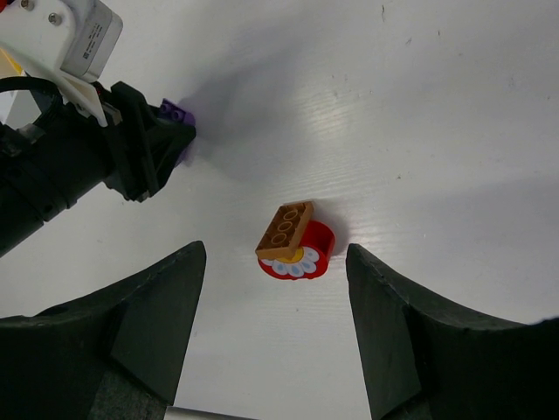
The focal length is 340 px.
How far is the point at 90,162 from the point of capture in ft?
0.776

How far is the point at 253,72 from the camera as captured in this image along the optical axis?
304 mm

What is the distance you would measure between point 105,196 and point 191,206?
0.136m

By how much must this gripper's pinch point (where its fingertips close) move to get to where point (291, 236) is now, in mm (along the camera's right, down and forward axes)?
(9, 5, 131)

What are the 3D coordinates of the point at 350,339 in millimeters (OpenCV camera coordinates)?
(61, 124, 322)

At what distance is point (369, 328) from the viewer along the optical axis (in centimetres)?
10.5

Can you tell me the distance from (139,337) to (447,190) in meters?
0.240

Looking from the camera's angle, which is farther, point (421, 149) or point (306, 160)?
point (306, 160)

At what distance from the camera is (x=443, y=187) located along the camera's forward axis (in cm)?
26.0

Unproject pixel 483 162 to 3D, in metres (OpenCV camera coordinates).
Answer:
(0.142, -0.033, 0.245)

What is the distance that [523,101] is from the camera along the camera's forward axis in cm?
22.7

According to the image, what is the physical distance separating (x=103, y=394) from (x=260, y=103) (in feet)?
0.891

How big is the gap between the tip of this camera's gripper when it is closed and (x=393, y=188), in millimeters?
160

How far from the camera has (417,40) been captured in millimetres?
246

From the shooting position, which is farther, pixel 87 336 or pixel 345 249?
pixel 345 249

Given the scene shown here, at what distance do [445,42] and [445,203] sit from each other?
11.5cm

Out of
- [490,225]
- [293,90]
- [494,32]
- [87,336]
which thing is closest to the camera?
[87,336]

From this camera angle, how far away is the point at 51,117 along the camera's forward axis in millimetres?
223

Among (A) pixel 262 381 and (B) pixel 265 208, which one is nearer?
(B) pixel 265 208

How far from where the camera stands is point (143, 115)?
9.44 inches

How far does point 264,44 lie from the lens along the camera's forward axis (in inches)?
11.59

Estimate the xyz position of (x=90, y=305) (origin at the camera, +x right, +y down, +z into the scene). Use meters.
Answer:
(-0.045, 0.023, 0.079)

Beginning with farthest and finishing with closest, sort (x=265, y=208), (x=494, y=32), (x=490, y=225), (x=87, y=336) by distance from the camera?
(x=265, y=208) > (x=490, y=225) > (x=494, y=32) > (x=87, y=336)

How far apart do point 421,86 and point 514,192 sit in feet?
0.330

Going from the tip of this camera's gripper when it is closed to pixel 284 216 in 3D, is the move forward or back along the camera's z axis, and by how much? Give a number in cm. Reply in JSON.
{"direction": "forward", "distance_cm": 15.3}

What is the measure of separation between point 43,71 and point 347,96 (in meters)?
0.207

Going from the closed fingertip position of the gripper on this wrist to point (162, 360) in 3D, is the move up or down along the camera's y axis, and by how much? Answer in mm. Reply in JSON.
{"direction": "down", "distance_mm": 27}
